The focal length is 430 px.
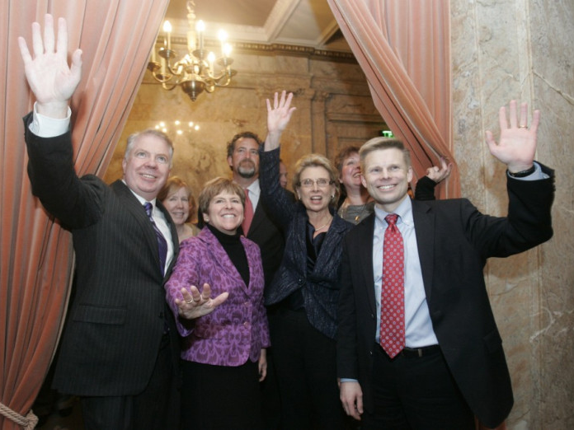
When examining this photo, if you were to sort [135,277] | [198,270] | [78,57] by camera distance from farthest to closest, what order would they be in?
[198,270]
[135,277]
[78,57]

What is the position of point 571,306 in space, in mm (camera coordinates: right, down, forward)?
(1655, 536, 2557)

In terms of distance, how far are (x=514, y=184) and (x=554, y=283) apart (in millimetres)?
1256

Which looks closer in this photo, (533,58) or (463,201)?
(463,201)

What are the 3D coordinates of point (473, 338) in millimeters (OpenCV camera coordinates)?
(742, 493, 1738)

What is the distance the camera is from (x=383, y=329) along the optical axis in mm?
1880

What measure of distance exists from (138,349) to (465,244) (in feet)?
4.69

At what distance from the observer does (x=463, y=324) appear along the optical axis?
5.74 ft

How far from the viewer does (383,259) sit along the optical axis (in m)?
1.91

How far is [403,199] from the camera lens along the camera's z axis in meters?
1.97

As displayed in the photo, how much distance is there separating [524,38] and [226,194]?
1915mm

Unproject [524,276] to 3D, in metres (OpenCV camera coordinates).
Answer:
(1.34, 0.35, 2.46)

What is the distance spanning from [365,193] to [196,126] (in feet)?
11.7

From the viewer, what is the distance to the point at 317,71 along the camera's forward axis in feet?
21.5

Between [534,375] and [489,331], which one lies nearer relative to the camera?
[489,331]

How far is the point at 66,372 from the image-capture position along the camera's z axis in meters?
1.70

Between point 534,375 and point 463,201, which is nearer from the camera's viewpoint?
point 463,201

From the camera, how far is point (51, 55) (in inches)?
62.0

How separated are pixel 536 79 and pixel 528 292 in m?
1.20

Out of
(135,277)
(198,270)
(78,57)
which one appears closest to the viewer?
(78,57)

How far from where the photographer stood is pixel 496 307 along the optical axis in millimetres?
2426

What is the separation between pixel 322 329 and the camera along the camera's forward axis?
7.51ft

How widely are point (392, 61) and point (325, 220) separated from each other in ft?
3.12
